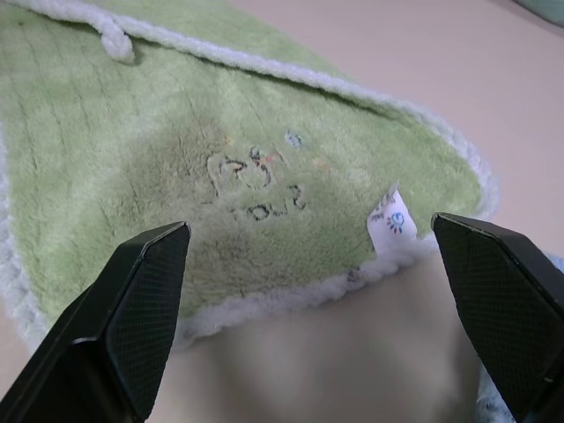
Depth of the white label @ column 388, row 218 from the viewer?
0.157 m

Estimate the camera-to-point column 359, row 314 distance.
0.130 m

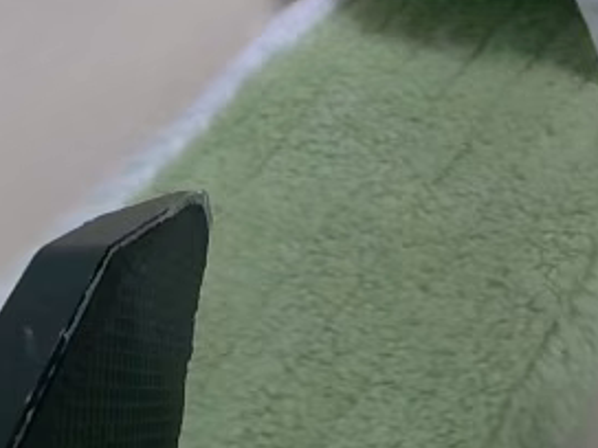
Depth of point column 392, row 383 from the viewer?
0.142 m

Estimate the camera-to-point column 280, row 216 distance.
0.170 m

